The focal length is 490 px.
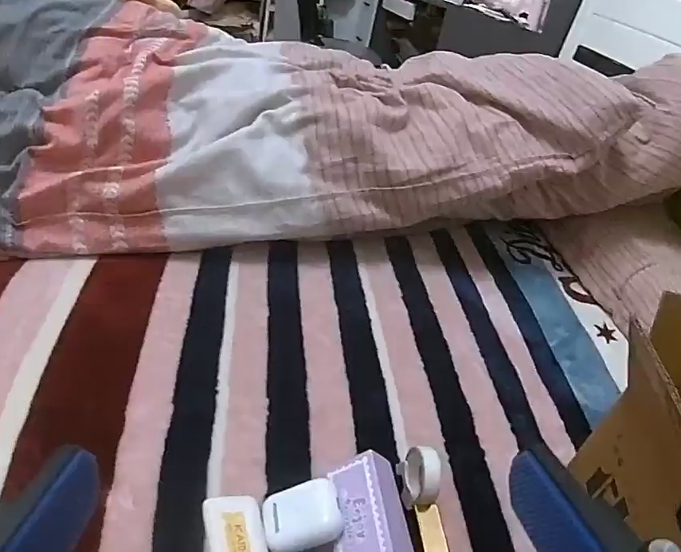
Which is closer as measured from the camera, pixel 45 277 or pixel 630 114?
pixel 45 277

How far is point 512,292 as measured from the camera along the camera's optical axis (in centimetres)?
55.9

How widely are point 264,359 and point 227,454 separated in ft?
0.326

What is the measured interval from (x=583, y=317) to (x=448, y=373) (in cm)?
23.4

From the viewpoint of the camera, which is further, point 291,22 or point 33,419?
point 291,22

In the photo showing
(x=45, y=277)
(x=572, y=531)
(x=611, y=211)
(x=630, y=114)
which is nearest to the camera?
(x=572, y=531)

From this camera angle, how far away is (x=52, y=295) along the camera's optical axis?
1.276 feet

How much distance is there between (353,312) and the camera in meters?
0.466

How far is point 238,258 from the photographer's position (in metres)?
0.502

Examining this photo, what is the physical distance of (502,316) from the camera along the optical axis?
512 millimetres

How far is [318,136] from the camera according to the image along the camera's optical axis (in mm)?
509

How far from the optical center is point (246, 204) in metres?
0.483

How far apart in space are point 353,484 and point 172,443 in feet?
0.412

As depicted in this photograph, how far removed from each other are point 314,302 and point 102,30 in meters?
0.447

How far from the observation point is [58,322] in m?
0.365

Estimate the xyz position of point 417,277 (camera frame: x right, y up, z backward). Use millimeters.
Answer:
(87, -2, -543)

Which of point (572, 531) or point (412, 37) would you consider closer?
point (572, 531)

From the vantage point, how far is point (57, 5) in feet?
1.627

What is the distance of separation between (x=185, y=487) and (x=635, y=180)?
620mm

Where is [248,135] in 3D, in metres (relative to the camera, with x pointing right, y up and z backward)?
(-0.094, 0.148, -0.490)

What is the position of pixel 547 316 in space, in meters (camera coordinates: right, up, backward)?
(0.240, -0.044, -0.529)

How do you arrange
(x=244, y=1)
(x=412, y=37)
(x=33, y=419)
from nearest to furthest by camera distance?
(x=33, y=419)
(x=412, y=37)
(x=244, y=1)
